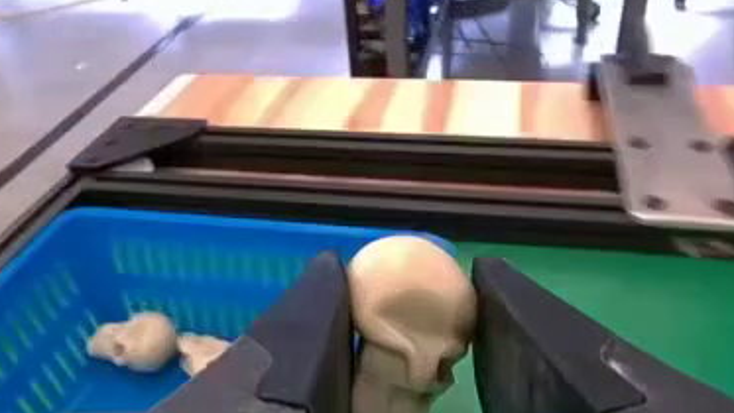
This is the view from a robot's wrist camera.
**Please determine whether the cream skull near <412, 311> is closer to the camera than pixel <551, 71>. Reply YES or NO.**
YES

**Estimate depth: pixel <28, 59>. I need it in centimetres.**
It's about 277.6 cm away.

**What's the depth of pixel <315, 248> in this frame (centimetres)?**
It's about 22.7 cm away.

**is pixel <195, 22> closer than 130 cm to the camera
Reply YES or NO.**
NO

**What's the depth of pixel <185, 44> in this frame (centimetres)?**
276.8 cm from the camera.

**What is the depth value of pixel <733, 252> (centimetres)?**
It's about 27.2 cm away.

